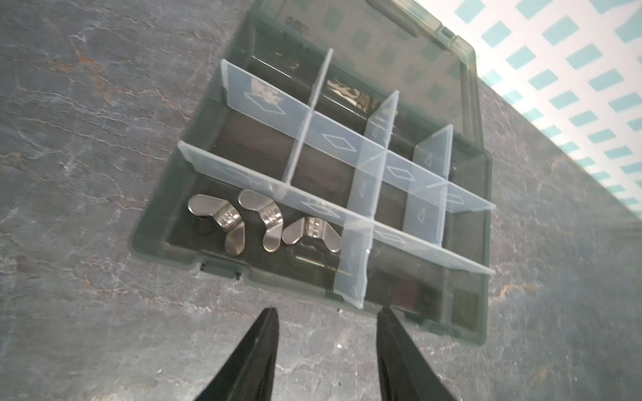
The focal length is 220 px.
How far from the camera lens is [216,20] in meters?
0.229

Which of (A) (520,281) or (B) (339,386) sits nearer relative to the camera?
(B) (339,386)

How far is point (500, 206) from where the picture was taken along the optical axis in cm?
33.5

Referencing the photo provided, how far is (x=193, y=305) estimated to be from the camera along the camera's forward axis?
175 millimetres

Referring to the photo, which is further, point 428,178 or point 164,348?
point 428,178

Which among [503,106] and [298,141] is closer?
[298,141]

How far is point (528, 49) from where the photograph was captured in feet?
1.181

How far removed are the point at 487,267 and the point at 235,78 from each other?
11.38 inches

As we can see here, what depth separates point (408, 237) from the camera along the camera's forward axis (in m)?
0.191

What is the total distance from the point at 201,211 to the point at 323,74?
0.480ft

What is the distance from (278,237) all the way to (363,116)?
0.519 feet

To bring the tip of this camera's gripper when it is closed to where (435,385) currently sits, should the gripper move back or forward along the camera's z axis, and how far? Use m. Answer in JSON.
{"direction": "back", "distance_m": 0.038}

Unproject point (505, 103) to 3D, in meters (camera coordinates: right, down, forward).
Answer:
(0.317, -0.150, 0.395)

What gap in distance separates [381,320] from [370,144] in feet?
0.473

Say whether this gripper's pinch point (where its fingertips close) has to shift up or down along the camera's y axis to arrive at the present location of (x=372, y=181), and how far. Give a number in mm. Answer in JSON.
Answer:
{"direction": "up", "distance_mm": 61}

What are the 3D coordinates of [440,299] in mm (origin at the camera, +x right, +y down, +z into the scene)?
(133, 114, 258)

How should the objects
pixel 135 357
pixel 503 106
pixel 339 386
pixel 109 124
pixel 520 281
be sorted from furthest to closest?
1. pixel 503 106
2. pixel 520 281
3. pixel 339 386
4. pixel 109 124
5. pixel 135 357

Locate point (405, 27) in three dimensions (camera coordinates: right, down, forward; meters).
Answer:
(0.118, -0.228, 0.329)

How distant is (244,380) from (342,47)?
0.311 meters

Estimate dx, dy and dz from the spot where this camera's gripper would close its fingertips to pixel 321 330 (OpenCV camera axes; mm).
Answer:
(-2, 66, 111)

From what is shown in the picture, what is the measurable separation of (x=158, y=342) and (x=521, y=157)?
528mm

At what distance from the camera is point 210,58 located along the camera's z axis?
219 millimetres

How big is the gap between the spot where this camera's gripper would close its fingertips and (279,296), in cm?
11.6

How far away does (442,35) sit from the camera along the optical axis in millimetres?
354

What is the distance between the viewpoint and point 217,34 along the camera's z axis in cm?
22.7

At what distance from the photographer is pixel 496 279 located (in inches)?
11.90

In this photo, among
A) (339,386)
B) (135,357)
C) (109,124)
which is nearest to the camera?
(135,357)
